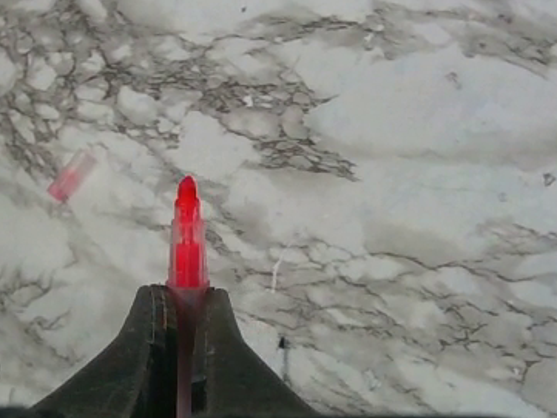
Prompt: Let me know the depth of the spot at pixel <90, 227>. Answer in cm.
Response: 40.7 cm.

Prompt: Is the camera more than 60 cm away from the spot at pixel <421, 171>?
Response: Nope.

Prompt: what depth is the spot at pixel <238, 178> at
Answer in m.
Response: 0.391 m.

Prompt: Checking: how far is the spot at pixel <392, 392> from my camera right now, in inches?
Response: 13.1 in.

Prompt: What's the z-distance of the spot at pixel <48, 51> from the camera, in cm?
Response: 46.3 cm.

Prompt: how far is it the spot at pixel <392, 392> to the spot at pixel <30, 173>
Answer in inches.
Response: 11.6 in.

